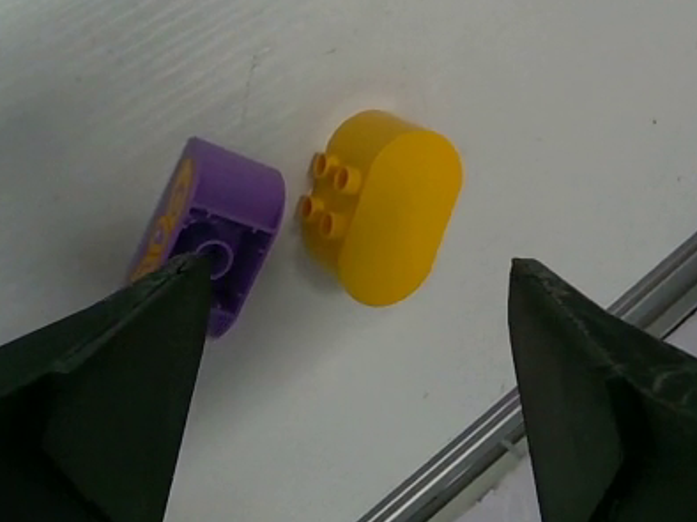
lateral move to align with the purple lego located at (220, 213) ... left: 4 cm
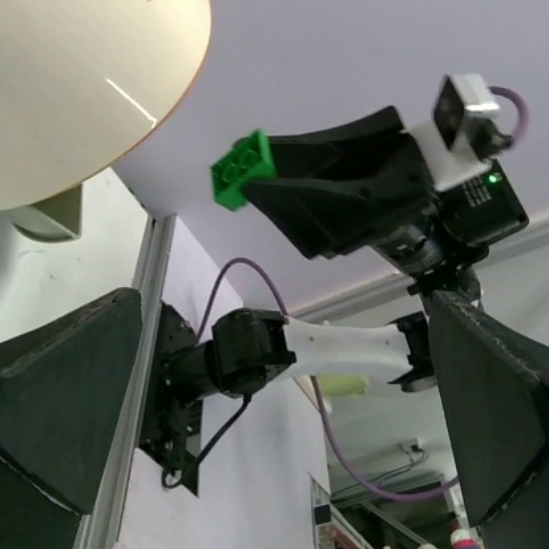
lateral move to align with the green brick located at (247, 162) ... left: 3 cm
